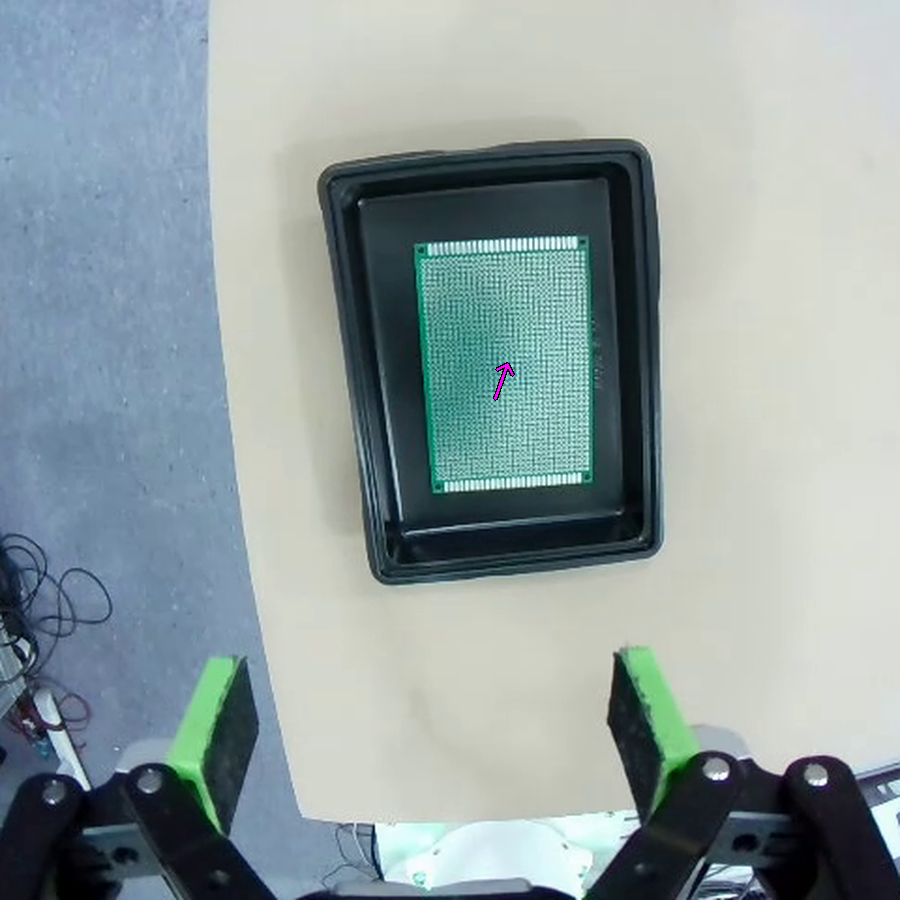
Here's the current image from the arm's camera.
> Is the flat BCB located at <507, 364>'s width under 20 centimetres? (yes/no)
Yes
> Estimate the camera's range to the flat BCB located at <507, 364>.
Around 31.1 centimetres
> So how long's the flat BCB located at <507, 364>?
Around 11.9 centimetres
